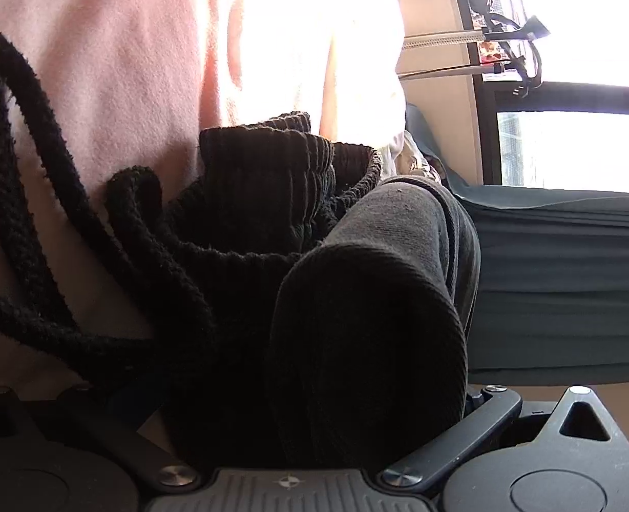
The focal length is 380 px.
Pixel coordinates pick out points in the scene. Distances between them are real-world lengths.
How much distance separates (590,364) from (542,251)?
842mm

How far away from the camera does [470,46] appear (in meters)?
1.392

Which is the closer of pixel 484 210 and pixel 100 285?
pixel 100 285

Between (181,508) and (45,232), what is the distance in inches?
3.43

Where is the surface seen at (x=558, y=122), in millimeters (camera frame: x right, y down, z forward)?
(1178, -645, 1488)

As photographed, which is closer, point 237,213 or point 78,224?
point 78,224

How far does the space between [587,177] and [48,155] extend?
6.748 ft

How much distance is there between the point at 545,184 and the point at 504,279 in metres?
0.518

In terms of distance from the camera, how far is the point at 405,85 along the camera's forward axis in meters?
1.524

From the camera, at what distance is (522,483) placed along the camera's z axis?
50 millimetres

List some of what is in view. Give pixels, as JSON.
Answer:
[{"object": "black pants", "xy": [335, 289]}]

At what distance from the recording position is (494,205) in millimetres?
1501

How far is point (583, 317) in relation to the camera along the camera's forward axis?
1648 mm

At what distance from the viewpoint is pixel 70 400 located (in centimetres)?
7.5

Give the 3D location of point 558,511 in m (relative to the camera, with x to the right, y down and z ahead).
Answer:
(0.040, 0.040, 0.042)

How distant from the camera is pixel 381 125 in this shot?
0.400 meters

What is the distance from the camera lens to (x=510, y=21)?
1.086 metres
